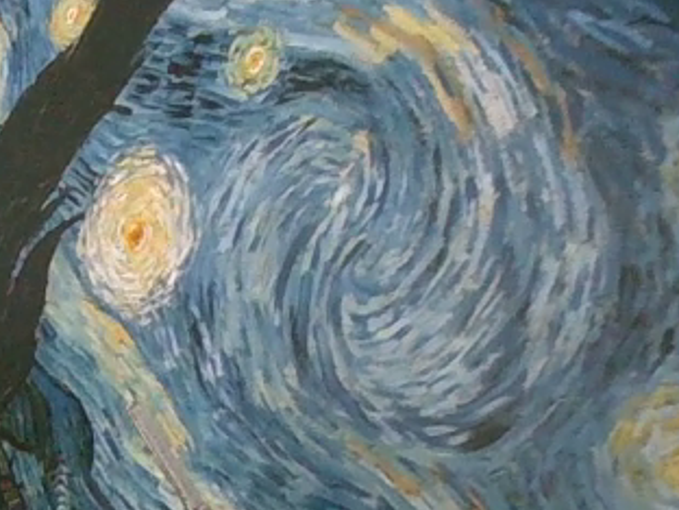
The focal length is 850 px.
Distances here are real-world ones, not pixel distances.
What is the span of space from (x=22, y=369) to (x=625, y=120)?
9.4 cm

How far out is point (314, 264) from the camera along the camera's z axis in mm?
101

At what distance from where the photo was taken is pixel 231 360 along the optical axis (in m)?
0.107

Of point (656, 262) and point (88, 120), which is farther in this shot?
point (88, 120)

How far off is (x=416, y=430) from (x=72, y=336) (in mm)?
59

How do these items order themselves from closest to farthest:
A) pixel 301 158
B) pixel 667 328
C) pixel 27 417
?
pixel 667 328 < pixel 301 158 < pixel 27 417

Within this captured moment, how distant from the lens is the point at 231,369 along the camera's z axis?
106mm

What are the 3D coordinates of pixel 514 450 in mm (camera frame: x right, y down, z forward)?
(17, 19, 84)

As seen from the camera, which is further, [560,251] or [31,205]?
[31,205]

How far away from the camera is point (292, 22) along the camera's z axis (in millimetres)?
108

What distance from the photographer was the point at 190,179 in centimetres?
11.4

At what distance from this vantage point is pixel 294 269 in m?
0.103

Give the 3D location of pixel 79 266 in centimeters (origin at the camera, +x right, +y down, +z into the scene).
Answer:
(-3.9, 0.2, 12.5)

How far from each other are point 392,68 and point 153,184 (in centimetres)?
3.9

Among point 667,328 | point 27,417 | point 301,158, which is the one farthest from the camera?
point 27,417

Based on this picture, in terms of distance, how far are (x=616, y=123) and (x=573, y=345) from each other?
0.021m

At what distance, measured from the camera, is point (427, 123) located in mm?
95

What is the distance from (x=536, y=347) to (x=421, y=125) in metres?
0.028

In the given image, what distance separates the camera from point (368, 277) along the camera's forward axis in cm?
9.7

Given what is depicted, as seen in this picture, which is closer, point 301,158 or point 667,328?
point 667,328

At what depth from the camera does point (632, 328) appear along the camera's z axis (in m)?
0.080

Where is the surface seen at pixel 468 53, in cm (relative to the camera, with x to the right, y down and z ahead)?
(1.4, -2.1, 9.4)
